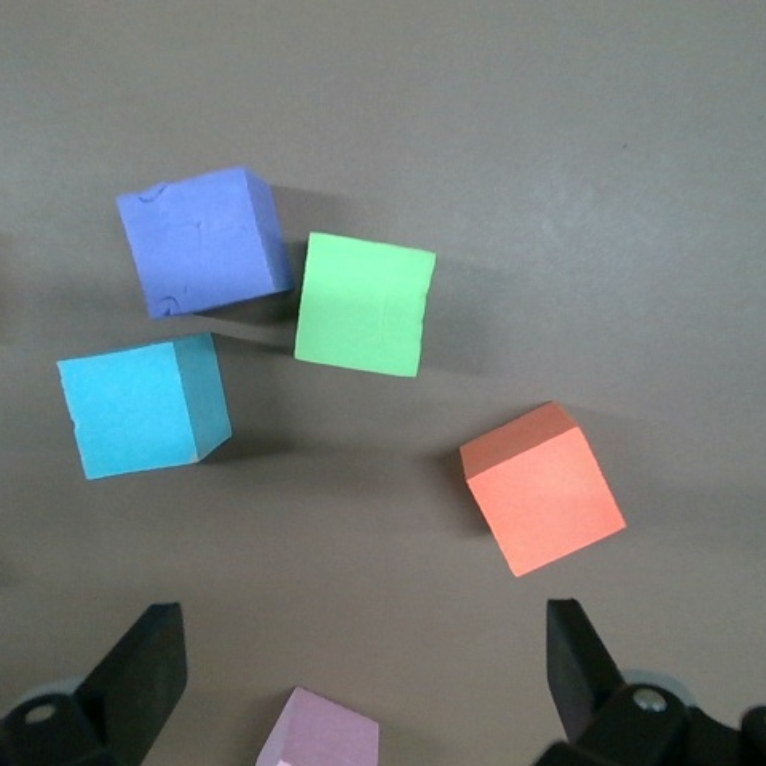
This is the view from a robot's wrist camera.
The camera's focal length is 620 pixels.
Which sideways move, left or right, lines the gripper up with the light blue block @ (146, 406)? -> Left
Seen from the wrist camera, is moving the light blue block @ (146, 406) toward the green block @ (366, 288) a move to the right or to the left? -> Right
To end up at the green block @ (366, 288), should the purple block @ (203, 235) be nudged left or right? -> Right
